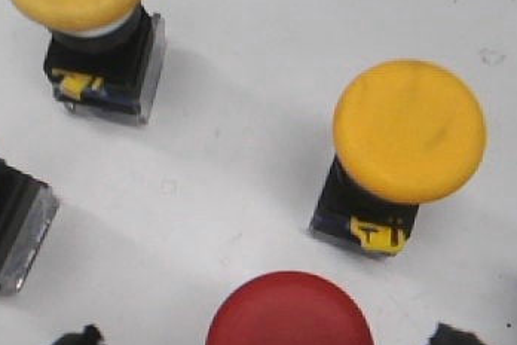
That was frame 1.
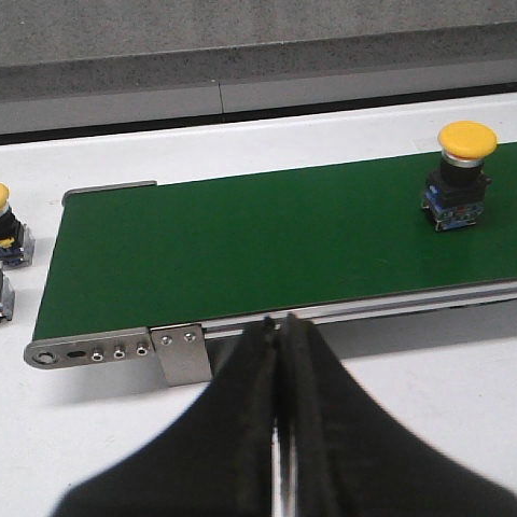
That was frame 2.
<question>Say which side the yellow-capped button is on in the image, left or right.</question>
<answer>Right.</answer>
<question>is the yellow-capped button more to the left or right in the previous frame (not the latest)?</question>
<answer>Right.</answer>
